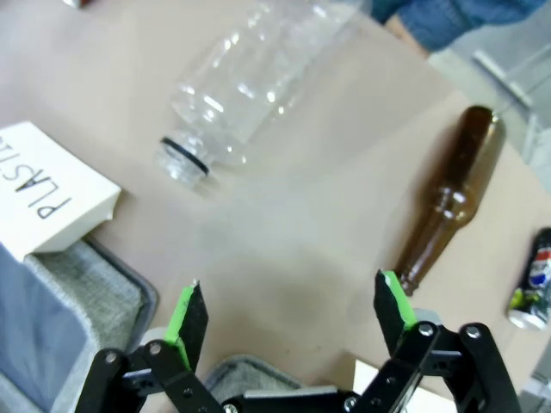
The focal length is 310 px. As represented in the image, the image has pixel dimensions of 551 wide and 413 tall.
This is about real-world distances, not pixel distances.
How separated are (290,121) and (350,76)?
7.9 cm

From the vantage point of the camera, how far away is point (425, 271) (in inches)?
8.97

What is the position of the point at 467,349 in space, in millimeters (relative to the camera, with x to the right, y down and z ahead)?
(61, 44, 80)

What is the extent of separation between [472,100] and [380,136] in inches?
57.28

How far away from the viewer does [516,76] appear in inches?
47.95

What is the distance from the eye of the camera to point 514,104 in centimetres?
133.0

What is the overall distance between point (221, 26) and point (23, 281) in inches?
11.95

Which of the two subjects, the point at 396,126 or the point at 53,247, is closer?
the point at 53,247

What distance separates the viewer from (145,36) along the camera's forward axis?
256 millimetres

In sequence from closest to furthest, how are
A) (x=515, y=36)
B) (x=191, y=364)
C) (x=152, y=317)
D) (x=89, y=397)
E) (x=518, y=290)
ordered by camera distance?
(x=89, y=397) → (x=191, y=364) → (x=152, y=317) → (x=518, y=290) → (x=515, y=36)

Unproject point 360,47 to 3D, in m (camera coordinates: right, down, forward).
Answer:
(0.085, -0.166, 0.279)

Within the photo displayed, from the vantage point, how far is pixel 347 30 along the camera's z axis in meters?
0.279

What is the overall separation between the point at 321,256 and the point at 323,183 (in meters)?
0.061

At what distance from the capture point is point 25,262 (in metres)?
0.132

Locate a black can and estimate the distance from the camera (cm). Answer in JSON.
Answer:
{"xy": [533, 282], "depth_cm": 24.7}

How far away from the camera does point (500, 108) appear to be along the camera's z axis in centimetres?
131.7

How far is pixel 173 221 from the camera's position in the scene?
0.802 feet

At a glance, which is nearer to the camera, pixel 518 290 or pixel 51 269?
pixel 51 269
